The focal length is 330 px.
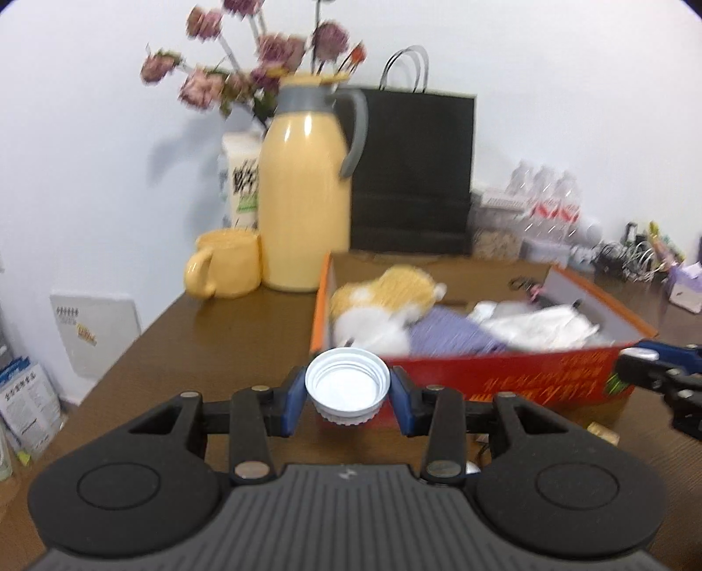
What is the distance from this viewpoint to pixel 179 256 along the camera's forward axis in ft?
2.386

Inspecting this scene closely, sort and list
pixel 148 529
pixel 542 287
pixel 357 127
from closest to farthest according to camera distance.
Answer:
pixel 148 529, pixel 357 127, pixel 542 287

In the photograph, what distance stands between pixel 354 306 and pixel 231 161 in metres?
0.351

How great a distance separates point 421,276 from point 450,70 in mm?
539

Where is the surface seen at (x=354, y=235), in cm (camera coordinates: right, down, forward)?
(1.0, -10.5, 58.8)

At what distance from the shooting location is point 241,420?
0.264 feet

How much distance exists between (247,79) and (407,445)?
22.92 inches

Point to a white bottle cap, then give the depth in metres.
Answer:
[347,387], 0.144 metres

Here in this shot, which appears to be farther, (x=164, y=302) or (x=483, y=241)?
(x=164, y=302)

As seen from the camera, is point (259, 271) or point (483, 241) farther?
point (483, 241)

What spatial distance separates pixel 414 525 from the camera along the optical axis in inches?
1.74

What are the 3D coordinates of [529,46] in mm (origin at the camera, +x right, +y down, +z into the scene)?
(417, -569, 508)

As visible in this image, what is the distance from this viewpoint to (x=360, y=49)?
1.232 feet

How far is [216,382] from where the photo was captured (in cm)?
27.4

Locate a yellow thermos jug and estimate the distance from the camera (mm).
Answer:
(303,202), 425 mm

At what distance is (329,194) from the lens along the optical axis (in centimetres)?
43.1

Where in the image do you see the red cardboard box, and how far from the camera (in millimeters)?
(504, 377), 209 millimeters

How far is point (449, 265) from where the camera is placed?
0.414 metres

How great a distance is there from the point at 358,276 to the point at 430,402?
317mm

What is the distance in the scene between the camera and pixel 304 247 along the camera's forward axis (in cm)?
44.7
